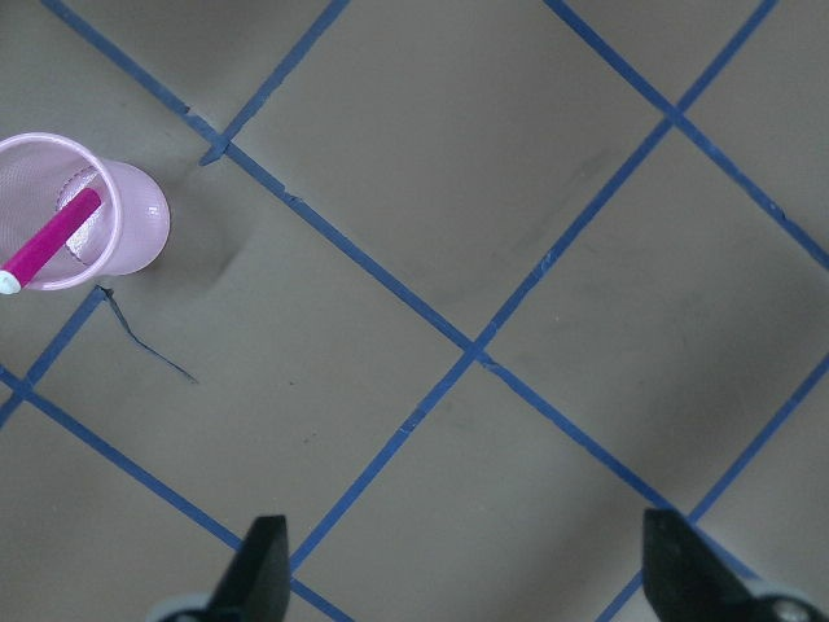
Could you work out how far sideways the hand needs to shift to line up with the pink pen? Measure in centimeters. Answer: 24.1 left
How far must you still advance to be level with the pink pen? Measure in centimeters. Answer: 19.1
